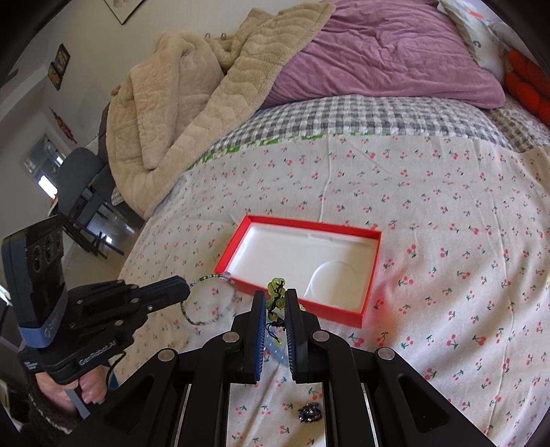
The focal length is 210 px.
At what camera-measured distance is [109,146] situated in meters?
0.638

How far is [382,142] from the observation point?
30.7 cm

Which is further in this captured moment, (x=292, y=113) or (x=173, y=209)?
(x=173, y=209)

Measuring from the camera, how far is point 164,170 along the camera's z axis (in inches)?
22.43

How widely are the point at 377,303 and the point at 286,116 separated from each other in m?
0.444

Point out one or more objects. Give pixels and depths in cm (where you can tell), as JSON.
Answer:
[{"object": "silver bracelet", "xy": [210, 299]}, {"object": "open red box", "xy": [370, 272], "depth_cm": 19.6}]

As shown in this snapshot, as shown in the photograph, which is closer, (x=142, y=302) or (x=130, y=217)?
(x=142, y=302)

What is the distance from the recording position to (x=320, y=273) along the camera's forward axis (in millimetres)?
225

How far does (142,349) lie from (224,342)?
13.68 inches

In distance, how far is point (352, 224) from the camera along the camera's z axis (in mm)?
277

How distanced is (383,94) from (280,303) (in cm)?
57.4

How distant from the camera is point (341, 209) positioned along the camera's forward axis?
294mm

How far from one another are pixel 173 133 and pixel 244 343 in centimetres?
78.8

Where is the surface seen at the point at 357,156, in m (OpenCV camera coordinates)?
(0.141, -0.147, 0.327)

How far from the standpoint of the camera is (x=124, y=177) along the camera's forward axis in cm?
69.0

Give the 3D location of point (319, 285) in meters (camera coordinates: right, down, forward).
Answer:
(0.047, 0.046, 0.218)

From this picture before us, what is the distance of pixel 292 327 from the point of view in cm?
8.6

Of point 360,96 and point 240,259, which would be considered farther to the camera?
point 360,96
